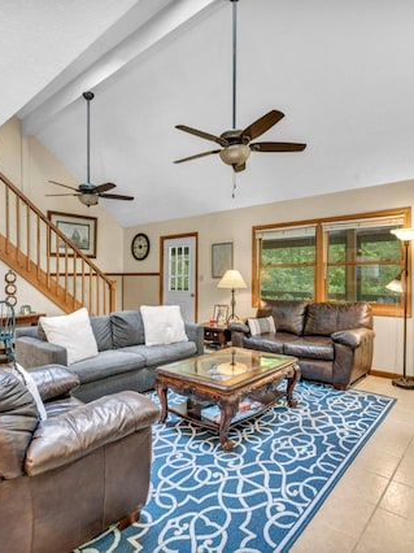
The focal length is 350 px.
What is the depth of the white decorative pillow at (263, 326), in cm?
462.3
